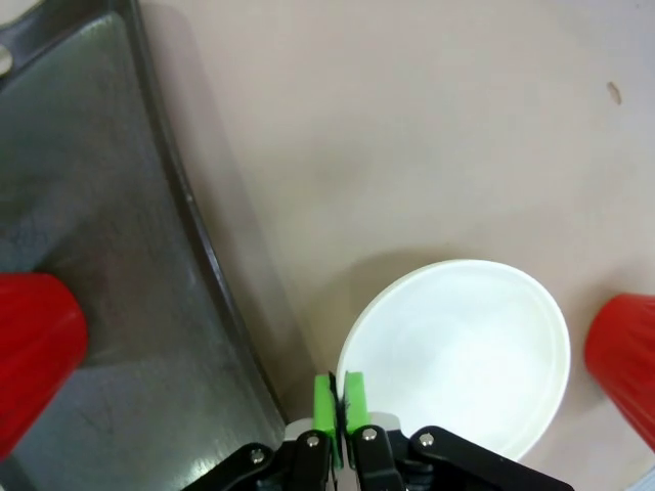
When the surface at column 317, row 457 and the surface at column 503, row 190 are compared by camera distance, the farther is the surface at column 503, row 190.
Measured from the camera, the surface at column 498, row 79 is 182 mm away.
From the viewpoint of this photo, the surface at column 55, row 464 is 178 mm away.
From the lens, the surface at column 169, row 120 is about 160 mm away.
